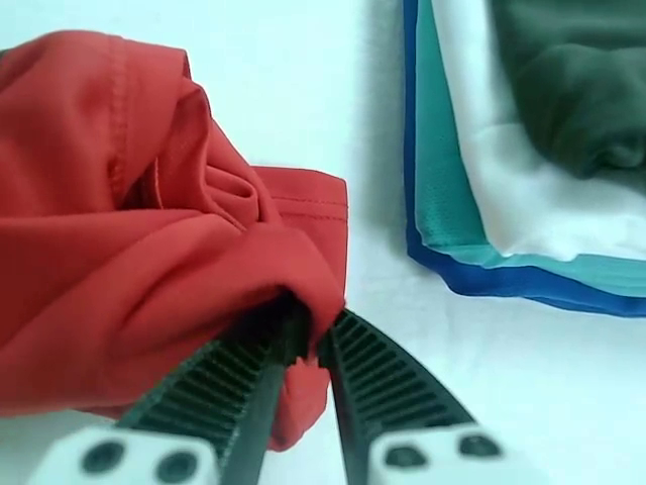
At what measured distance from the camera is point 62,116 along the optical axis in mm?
123

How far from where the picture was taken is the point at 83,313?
11.6cm

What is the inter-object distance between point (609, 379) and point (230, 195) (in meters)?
0.16

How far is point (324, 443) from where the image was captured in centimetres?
16.3

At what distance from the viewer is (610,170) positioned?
11.0cm

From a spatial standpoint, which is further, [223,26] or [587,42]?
[223,26]

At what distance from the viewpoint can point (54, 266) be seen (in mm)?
120

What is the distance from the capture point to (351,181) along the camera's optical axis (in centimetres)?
18.1

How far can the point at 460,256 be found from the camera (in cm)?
13.9

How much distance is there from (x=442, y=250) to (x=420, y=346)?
4.9 cm

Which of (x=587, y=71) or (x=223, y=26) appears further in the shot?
(x=223, y=26)

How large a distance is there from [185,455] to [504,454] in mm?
51

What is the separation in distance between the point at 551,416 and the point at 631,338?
0.04m

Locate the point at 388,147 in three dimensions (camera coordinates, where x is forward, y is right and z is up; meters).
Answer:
(0.185, 0.023, 0.039)

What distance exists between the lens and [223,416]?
86 mm

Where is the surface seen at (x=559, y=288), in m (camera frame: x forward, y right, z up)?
(0.152, 0.076, -0.015)

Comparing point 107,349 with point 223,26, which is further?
point 223,26

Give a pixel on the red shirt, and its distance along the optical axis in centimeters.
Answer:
[130, 232], 12.3 centimeters
